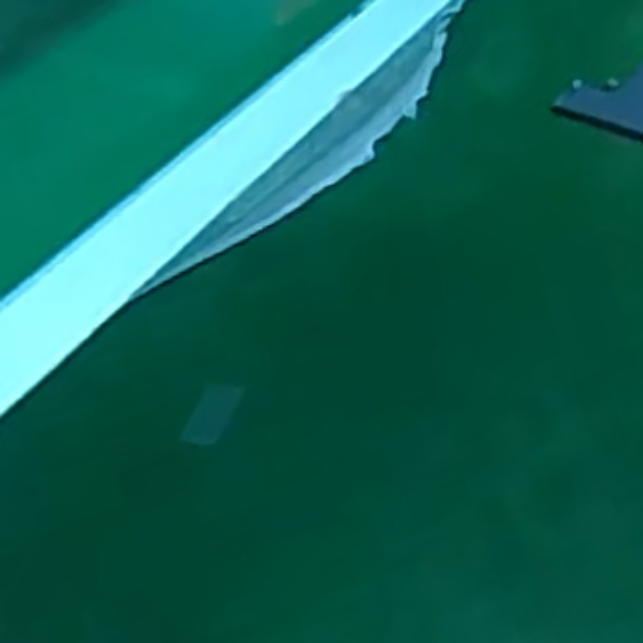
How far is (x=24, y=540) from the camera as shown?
42.9cm

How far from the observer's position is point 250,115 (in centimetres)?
65.6

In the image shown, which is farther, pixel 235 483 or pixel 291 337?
pixel 291 337

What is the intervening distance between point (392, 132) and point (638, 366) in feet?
0.66

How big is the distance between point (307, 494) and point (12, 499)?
0.336ft

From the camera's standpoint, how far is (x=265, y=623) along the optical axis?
0.40m

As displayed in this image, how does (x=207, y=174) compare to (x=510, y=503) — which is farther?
(x=207, y=174)

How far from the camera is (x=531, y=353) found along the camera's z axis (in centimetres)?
50.4

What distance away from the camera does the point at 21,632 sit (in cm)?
39.8

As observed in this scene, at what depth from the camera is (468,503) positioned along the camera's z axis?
0.44 metres

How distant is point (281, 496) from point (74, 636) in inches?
3.52

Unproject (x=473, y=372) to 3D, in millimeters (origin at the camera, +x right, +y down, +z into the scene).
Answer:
(61, 20, 498)

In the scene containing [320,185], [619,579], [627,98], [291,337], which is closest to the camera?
[619,579]

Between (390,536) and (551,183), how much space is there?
23.7cm

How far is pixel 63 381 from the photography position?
1.603ft

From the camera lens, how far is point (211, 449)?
0.47m

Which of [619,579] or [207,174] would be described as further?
[207,174]

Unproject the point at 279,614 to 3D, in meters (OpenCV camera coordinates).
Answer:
(-0.013, 0.094, 0.402)

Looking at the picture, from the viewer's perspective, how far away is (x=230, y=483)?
1.491ft

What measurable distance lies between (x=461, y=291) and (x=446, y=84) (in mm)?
175

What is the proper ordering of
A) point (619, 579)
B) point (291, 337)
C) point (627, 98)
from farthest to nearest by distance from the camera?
point (627, 98)
point (291, 337)
point (619, 579)

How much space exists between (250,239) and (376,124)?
0.12 m

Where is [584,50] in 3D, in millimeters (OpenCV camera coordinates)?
(150, -154, 702)
